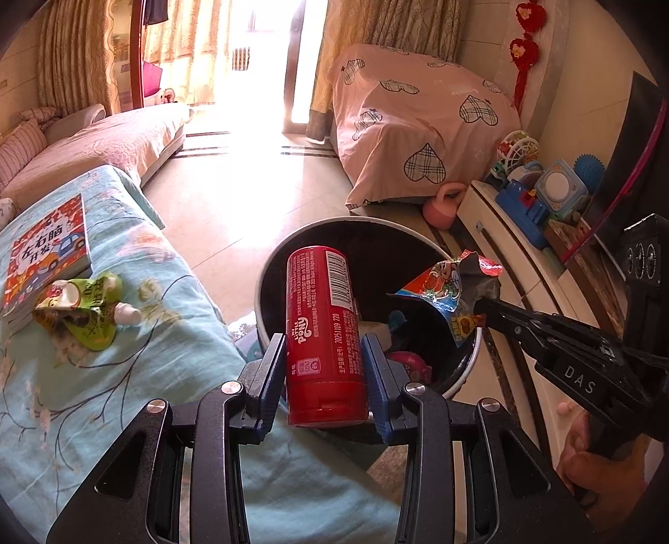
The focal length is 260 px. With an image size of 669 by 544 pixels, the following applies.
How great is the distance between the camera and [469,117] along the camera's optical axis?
2.764ft

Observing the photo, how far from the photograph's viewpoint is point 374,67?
3.561 ft

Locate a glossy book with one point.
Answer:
[46,251]

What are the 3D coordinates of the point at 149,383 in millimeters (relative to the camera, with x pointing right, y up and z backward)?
(-132, -84, -153)

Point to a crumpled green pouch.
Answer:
[82, 310]

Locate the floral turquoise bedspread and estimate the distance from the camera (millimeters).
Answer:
[126, 377], 152 millimeters

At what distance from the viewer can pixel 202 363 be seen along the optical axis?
16.7 cm

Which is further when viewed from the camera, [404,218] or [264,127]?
[264,127]

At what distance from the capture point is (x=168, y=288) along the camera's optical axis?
0.21m

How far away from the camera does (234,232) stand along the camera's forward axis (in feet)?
3.37

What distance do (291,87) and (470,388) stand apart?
2.17 metres

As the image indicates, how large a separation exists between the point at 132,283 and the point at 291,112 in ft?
6.78

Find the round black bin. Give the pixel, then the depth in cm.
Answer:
[274,293], 22.6 cm

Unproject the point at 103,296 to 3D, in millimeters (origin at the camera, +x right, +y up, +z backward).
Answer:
(-203, -20, -176)

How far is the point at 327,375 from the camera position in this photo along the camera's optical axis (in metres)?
0.09

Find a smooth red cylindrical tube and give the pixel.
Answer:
[323,331]

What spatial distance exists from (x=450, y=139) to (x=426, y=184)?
24.4cm

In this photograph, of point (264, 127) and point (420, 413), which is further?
point (264, 127)

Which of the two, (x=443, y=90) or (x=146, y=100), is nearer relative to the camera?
(x=443, y=90)

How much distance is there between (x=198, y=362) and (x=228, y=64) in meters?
3.46

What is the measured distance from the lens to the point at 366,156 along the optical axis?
39.69 inches

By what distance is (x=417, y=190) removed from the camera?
1.09m
